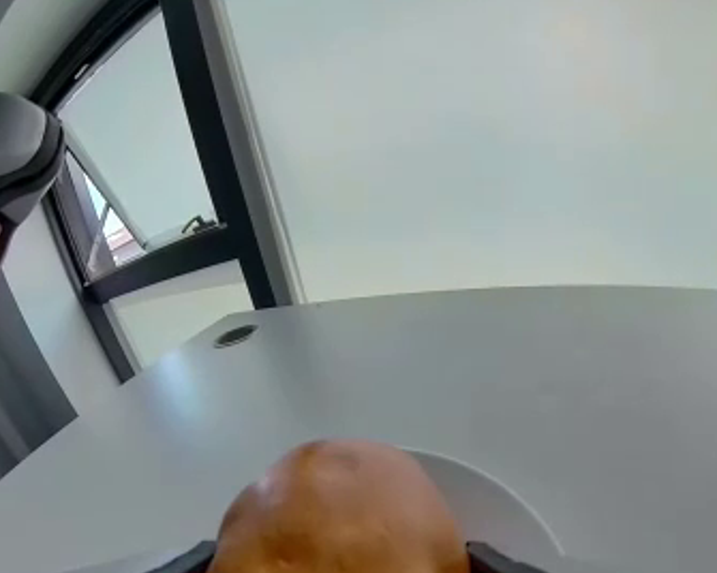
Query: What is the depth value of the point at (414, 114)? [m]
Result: 0.733
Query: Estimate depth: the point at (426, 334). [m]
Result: 0.320
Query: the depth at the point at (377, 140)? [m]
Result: 0.772
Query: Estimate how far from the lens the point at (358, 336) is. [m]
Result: 0.346
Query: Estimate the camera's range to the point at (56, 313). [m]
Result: 0.992
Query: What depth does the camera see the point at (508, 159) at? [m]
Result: 0.703
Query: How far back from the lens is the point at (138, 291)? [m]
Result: 1.097
